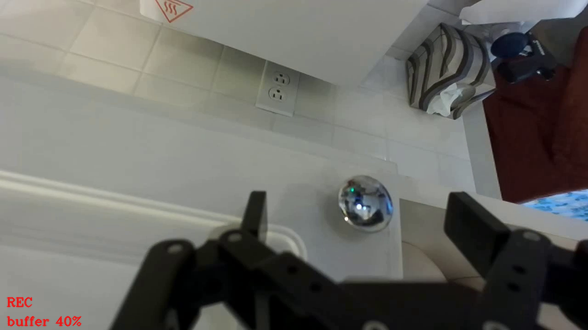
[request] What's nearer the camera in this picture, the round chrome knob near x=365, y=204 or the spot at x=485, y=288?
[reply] spot at x=485, y=288
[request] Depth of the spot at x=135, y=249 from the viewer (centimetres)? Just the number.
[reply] 15.5
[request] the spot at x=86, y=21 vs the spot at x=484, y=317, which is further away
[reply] spot at x=86, y=21
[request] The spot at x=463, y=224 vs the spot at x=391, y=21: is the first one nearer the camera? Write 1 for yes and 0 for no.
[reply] 1
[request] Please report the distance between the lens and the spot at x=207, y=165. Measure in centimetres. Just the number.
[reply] 18.1
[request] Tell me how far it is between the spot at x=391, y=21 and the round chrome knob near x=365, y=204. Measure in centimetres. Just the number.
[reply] 35.3
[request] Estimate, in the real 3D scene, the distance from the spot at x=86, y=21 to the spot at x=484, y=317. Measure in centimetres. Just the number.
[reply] 69.9
